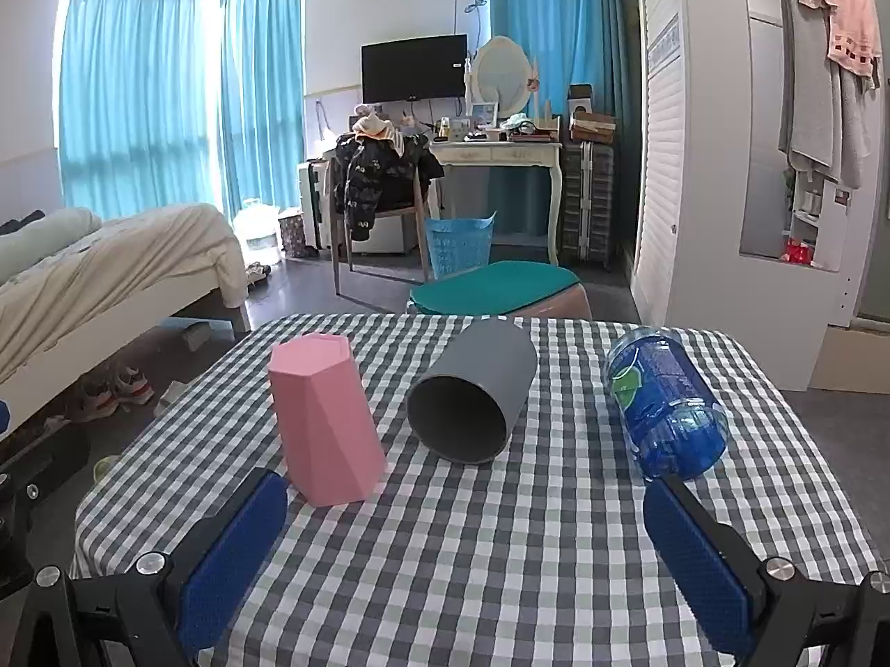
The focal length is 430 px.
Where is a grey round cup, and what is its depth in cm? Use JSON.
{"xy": [465, 405], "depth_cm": 33.1}
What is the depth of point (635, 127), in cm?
211.1
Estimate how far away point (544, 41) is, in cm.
211.2
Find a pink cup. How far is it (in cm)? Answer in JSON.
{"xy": [326, 424], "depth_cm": 22.9}
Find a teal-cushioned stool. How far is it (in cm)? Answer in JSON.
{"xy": [511, 286], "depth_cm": 73.6}
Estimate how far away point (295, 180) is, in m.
3.058
